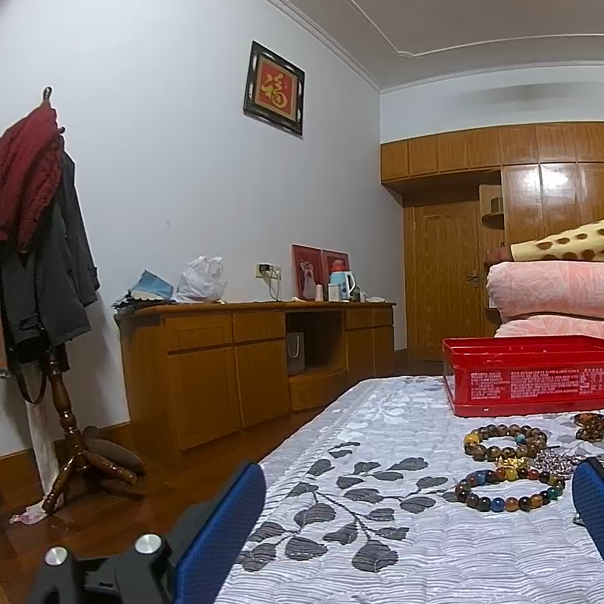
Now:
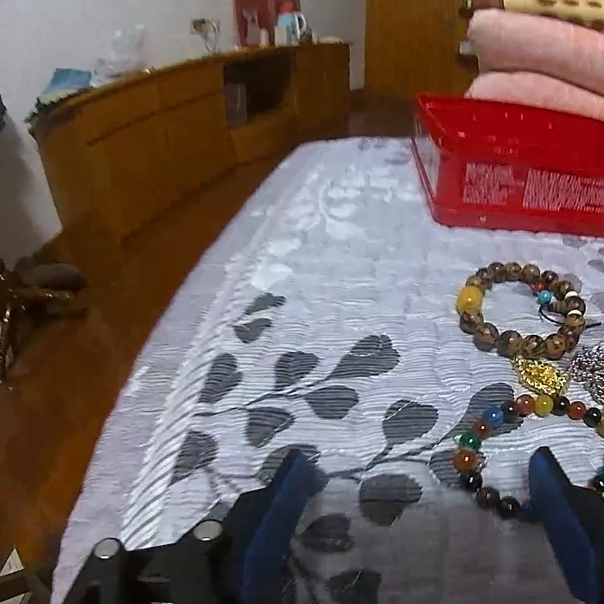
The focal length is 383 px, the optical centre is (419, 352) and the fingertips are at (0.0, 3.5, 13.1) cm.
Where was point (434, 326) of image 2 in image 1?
[449, 453]
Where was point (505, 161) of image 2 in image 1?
[495, 368]
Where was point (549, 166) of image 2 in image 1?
[526, 367]
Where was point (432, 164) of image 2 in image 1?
[451, 380]
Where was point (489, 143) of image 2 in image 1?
[483, 357]
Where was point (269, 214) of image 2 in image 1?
[345, 412]
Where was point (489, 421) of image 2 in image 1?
[477, 480]
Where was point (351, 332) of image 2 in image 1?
[399, 456]
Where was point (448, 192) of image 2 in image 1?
[461, 395]
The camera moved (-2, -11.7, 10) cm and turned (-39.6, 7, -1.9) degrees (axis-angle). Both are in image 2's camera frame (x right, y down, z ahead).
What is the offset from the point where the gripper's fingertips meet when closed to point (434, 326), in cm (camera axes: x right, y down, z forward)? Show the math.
Match in image 1: (449, 453)
Lens distortion: small
Without the rotation = (449, 453) rotated by (39.6, -7, 1.9) degrees = (402, 175)
Disparity in y = 175 - 326 = -151 px
Pixels from centre = 175 - 352 = -177 px
Depth = (focal length * move down - pixels from centre * move ahead) / disparity = (383 * (-11.7) - (-177) * 10) / (-151) = (-4481.1 - (-1770)) / (-151) = -2711.1 / (-151) = 18.0 cm
Right of the camera = (x - centre x) * depth / focal length = (434 - 419) * 18.0 / 383 = 0.7 cm
Down from the camera = (y - centre y) * depth / focal length = (326 - 352) * 18.0 / 383 = -1.2 cm
From the fingertips = (right, down, depth) - fingertips = (0.7, -1.2, 18.0) - (0.0, 3.5, 13.1) = (0.7, -4.7, 4.9) cm
Between the fingers? no
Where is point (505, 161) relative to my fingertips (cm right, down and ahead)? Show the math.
Match in image 1: (495, 368)
Lens distortion: too large to triangulate
Depth: about 22.7 cm
Right of the camera: about 5.7 cm
Down from the camera: about -12.6 cm
From the fingertips = (right, down, depth) - fingertips = (5.7, -12.6, 22.7) - (0.0, 3.5, 13.1) = (5.7, -16.1, 9.6) cm
Between the fingers? no
